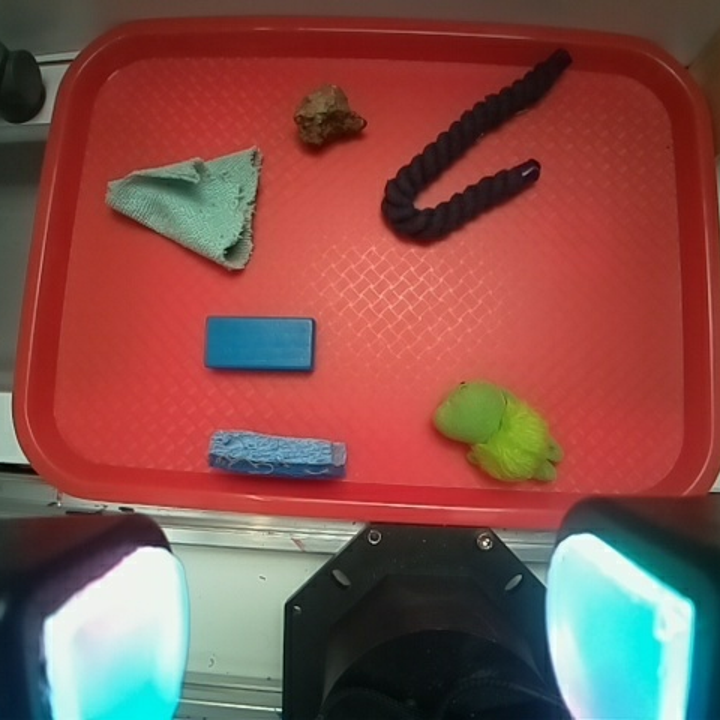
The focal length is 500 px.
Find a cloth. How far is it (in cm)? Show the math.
Location: (197, 198)
Opposite edges: (107, 194), (253, 210)
Span in the image = √((253 - 107)² + (210 - 194)²) = 147 px
True span ≈ 9.0 cm
Depth = focal length · true span / span in the image = 500 · 9.0 / 147 = 30.6 cm
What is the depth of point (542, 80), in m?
0.30
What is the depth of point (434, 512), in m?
0.27
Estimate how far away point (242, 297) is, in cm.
29.5
